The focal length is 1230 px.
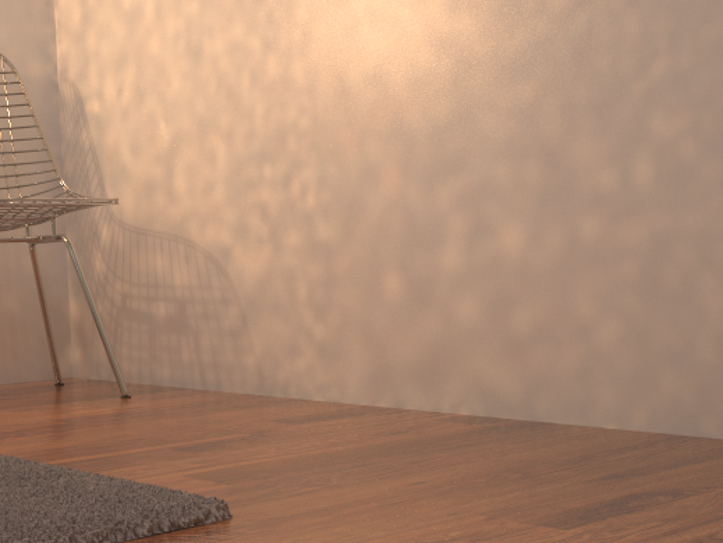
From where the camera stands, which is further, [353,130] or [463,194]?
[353,130]

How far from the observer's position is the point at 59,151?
341cm

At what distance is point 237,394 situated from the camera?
286 cm

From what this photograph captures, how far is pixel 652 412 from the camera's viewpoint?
2.10m

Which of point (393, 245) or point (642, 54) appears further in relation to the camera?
point (393, 245)

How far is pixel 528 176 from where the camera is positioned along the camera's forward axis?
227cm

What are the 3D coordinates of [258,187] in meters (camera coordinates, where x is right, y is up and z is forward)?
(-0.24, 0.19, 2.81)

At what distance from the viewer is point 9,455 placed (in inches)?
72.3

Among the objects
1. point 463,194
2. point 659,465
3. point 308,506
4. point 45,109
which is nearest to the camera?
point 308,506

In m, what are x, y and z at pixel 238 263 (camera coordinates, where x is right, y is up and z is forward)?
(-0.29, 0.02, 2.87)

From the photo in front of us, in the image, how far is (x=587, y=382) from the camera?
2188 millimetres

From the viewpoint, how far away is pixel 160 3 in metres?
3.06

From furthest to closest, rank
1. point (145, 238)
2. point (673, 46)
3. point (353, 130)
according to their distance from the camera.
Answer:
point (145, 238), point (353, 130), point (673, 46)

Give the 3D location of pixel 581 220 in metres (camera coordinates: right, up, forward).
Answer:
(0.38, 0.08, 2.19)

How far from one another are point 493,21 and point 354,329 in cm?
68

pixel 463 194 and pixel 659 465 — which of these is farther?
pixel 463 194

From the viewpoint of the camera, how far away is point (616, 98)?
2.14 meters

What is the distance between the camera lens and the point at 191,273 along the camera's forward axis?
3.01m

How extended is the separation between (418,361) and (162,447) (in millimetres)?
636

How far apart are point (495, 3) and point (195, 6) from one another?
35.8 inches

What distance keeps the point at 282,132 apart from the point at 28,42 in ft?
3.29

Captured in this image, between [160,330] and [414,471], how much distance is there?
148cm

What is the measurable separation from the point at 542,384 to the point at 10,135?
1.75 meters
